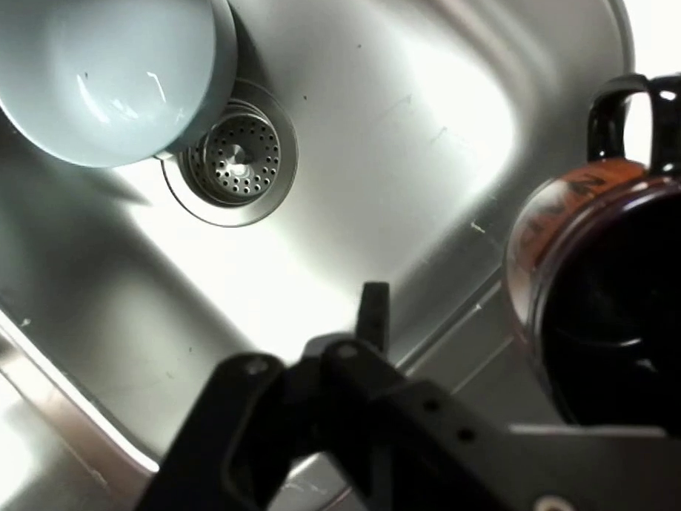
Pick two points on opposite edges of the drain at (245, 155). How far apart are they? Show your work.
Physical span ≈ 10.9 cm
Opposite edges: (192, 213), (284, 115)
Span in pixels = √((284 − 192)² + (213 − 115)²) = 134 px
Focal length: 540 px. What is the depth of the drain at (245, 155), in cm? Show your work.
Distance = focal length × physical span / span in pixels = 540 × 10.9 / 134 = 43.9 cm
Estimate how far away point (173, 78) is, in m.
0.427
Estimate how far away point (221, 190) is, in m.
0.430
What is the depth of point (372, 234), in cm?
41.1
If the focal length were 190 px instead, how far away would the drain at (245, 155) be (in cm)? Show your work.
Distance = focal length × physical span / span in pixels = 190 × 10.9 / 134 = 15.5 cm
